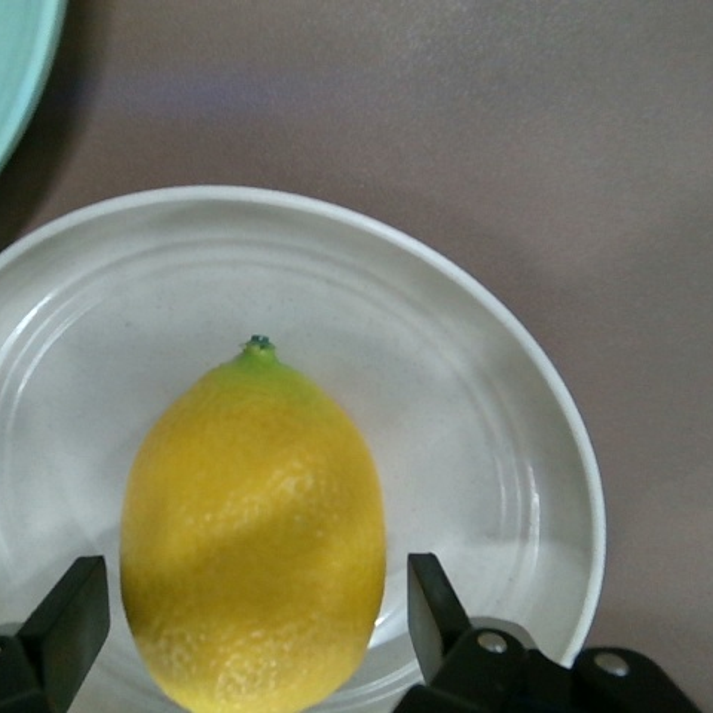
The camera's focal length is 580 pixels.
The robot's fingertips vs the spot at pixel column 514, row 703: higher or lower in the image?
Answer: The robot's fingertips are higher in the image.
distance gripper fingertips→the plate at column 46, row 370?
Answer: My estimate: 8.9 cm.
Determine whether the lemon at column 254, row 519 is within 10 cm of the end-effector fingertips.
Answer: yes
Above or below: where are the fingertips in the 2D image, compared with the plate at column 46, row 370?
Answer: In the 2D image, the fingertips are below the plate at column 46, row 370.
